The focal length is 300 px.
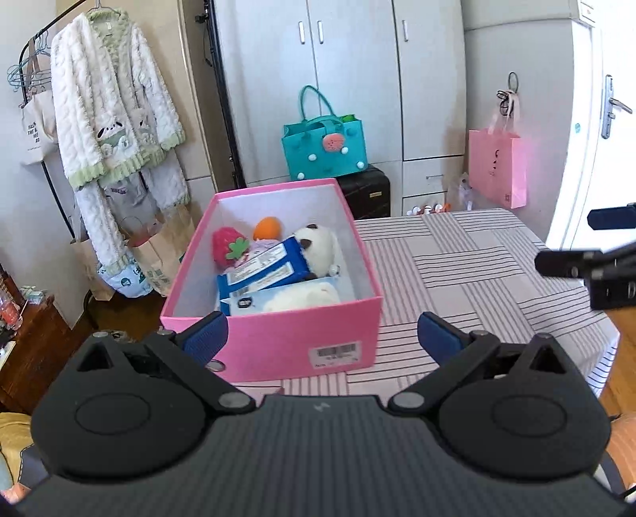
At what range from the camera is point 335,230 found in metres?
0.51

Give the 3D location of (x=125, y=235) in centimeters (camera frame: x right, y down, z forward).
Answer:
(-104.0, -5.6, 134.6)

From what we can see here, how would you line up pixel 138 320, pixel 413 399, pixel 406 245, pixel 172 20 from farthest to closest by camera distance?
pixel 138 320 → pixel 172 20 → pixel 406 245 → pixel 413 399

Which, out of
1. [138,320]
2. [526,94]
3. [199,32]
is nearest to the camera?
[526,94]

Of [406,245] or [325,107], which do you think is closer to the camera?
[406,245]

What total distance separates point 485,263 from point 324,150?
75.1cm

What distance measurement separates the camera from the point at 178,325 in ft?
0.80

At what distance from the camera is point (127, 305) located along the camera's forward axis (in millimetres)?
1387

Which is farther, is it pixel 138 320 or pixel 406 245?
pixel 138 320

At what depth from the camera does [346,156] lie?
1066 millimetres

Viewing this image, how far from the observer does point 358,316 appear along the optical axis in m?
0.26

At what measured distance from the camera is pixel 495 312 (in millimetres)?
349

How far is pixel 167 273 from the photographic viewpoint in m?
1.12

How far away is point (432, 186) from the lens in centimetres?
139.4

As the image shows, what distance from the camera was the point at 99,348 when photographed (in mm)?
70

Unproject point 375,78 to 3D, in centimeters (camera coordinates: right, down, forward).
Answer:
(22.9, -69.2, 107.7)

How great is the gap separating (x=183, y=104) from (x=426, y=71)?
107.4 cm

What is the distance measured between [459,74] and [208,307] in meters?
1.38

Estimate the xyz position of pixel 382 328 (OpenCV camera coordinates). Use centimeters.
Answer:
(7.8, 10.4, 35.9)

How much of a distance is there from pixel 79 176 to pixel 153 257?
1.602ft

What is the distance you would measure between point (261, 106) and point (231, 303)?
38.56 inches

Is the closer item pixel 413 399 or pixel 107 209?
pixel 413 399

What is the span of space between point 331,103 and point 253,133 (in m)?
0.34
